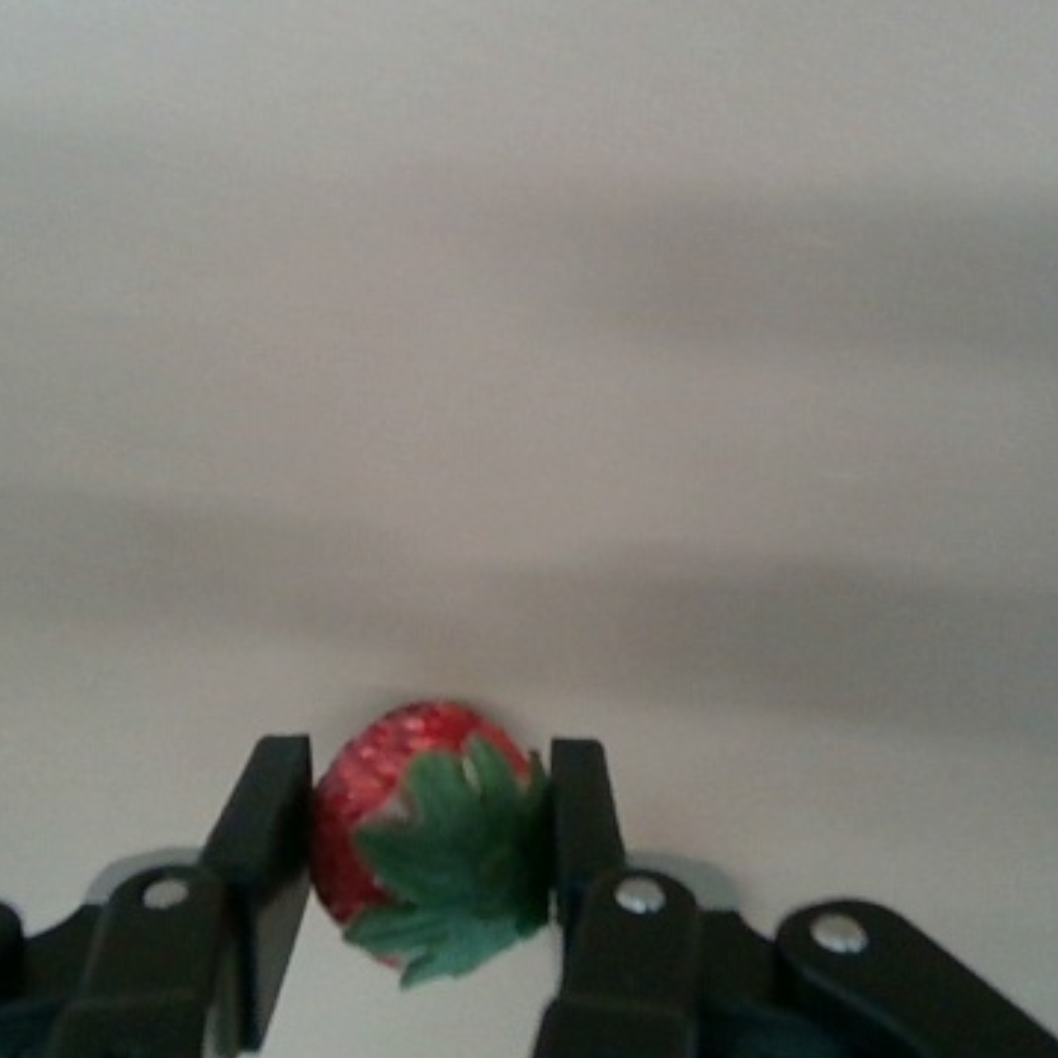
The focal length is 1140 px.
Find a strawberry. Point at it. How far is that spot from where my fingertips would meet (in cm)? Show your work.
Where the fingertips would meet: at (436, 805), depth ≈ 16.4 cm
Strawberry: at (428, 859), depth ≈ 13.8 cm
Forward = object depth - fingertip depth = 13.8 - 16.4 = -2.6 cm
Right of the fingertips ≈ 0.1 cm
Down from the fingertips ≈ -0.3 cm
Straight-line distance = √(forward² + right² + down²) = √((-2.6)² + 0.1² + (-0.3)²) = 2.6 cm
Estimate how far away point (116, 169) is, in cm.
23.8
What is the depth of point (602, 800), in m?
0.14
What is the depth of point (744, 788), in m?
0.27
